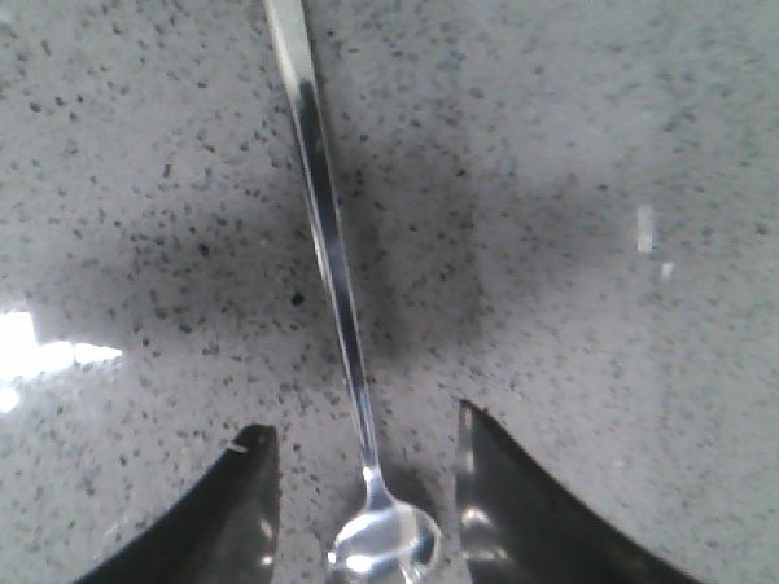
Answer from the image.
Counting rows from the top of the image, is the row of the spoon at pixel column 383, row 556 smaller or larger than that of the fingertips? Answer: larger
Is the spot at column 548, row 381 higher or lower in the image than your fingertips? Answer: higher
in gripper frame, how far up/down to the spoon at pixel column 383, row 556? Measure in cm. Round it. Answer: down 7cm
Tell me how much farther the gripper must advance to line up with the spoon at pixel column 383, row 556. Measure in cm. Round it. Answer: around 5cm
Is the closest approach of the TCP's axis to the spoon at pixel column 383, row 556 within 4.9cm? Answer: no
